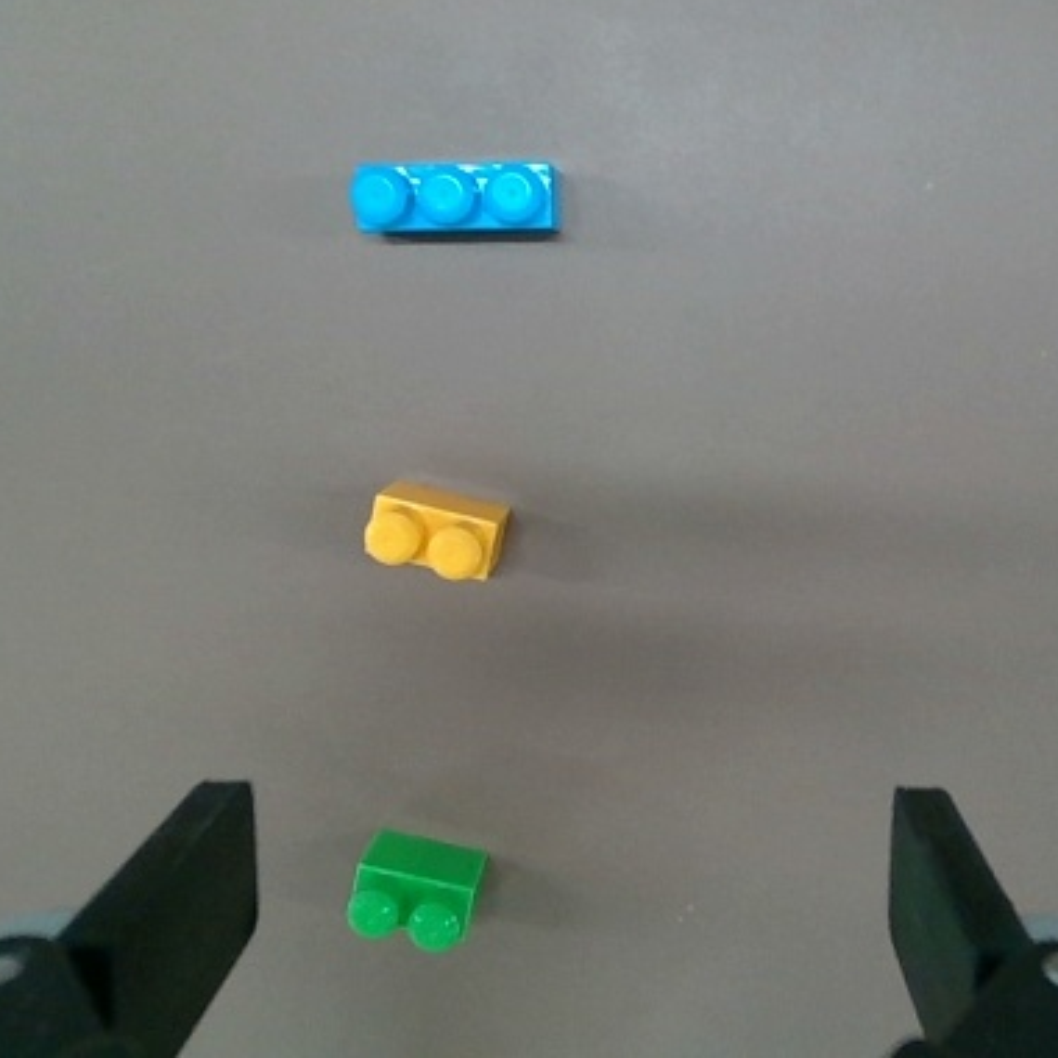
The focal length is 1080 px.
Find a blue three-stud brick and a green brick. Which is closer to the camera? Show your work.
Blue three-stud brick: at (455, 199), depth ≈ 50.6 cm
Green brick: at (416, 883), depth ≈ 55.8 cm
Depths: 50.6 < 55.8
Closer to the camera: blue three-stud brick
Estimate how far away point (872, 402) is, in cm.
56.1
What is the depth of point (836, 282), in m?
0.554
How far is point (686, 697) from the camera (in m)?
0.583
